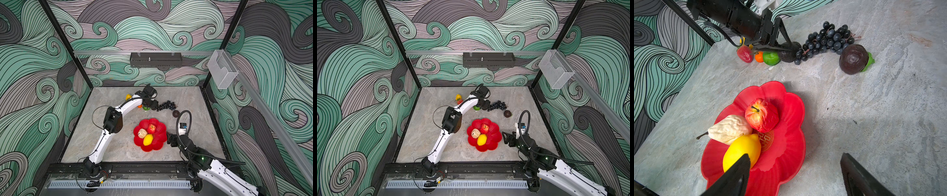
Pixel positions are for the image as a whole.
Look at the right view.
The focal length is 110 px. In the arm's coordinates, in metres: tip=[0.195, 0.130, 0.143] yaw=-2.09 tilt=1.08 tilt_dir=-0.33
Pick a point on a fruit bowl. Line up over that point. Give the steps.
Fruit bowl: at (791, 105)
Spot straight below the gripper: (818, 166)
Gap right in the image ≈ -0.043 m
Gap up in the image ≈ 0.114 m
Image right, in the arm's axes = (cos(yaw), sin(yaw)) = (cos(-2.09), sin(-2.09)) = (-0.496, -0.868)
Image up, in the arm's axes = (-sin(yaw), cos(yaw)) = (0.868, -0.496)
Move = gap right × image right + gap up × image up = -0.043 × (-0.496, -0.868) + 0.114 × (0.868, -0.496) = (0.120, -0.019) m
Goal = tip + move = (0.195, 0.130) + (0.120, -0.019) = (0.315, 0.111) m
Length of the move = √(0.120² + (-0.019)²) = 0.121 m
Lined up to begin with (within 0.02 m)? 0.121 ≥ 0.02, so no
